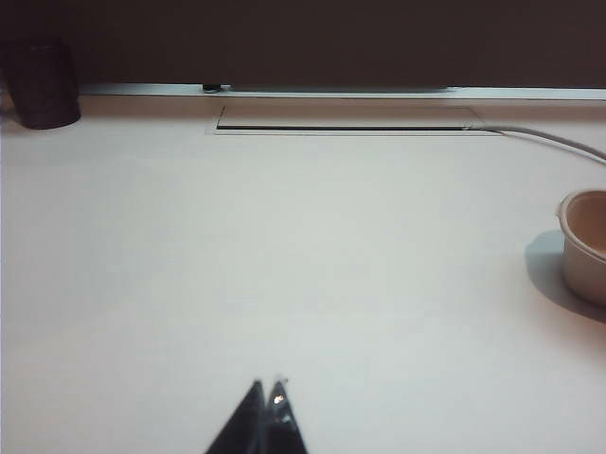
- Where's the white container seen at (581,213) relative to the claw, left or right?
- Right
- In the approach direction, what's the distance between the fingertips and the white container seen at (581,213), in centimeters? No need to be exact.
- Around 25 centimetres
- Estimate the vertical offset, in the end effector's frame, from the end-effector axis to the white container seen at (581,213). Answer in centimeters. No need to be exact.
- 8 centimetres down
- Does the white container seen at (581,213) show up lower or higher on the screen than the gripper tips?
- Higher
